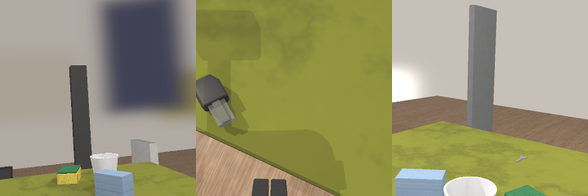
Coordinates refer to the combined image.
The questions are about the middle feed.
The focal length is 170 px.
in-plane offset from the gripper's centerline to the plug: 1.4 inches to the left; 1.4 inches up
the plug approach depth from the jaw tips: 1.3 inches
